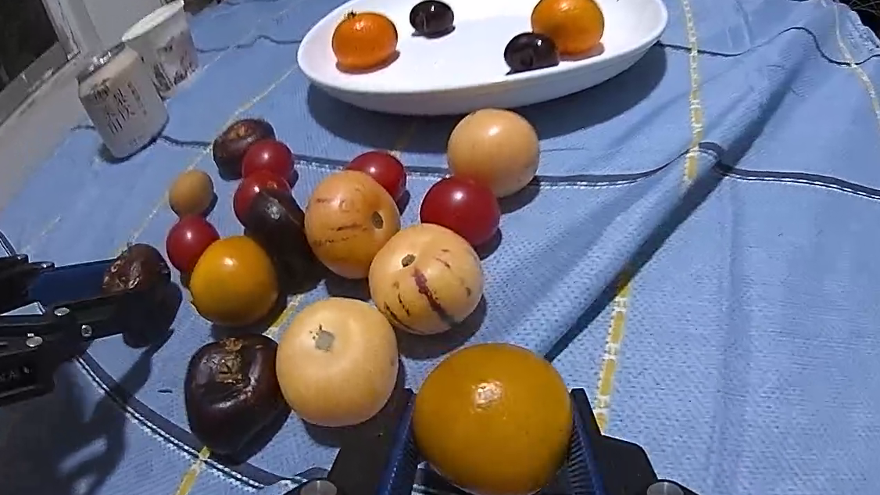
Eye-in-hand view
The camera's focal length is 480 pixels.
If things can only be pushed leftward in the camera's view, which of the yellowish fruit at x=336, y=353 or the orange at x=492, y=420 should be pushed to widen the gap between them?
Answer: the yellowish fruit
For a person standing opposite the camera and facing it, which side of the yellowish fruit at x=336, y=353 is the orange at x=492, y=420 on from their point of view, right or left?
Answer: left
